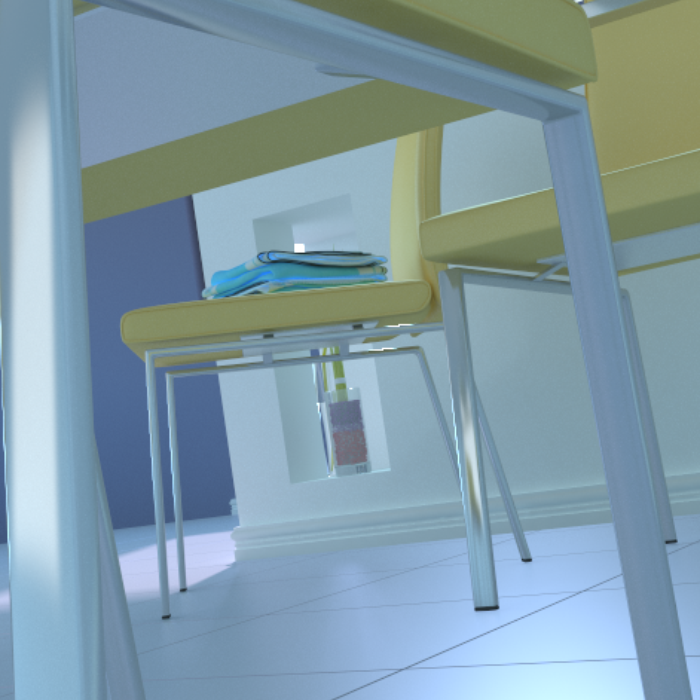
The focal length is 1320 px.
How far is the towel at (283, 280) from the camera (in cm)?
180.9
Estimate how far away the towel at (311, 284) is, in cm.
180.6
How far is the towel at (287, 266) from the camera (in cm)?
180.8
